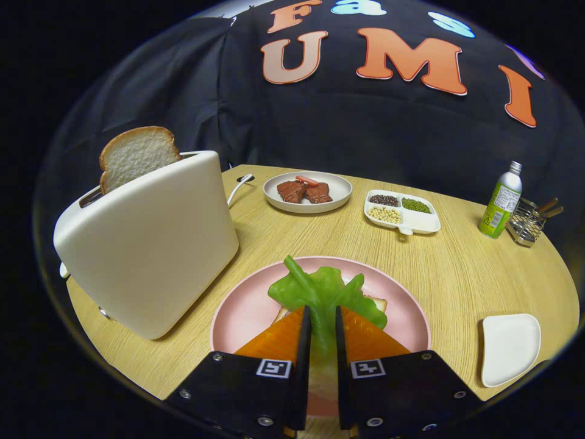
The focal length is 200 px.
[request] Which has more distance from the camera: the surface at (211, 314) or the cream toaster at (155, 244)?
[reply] That would be the surface at (211, 314).
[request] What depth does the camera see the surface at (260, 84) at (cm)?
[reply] 70.3 centimeters from the camera.
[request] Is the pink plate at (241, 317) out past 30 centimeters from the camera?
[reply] no
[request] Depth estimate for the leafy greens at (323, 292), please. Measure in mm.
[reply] Estimated at 159 millimeters.
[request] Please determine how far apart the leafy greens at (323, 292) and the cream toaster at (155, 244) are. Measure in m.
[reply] 0.162 meters
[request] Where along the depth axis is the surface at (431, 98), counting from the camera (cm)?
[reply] Depth: 40.5 centimeters.
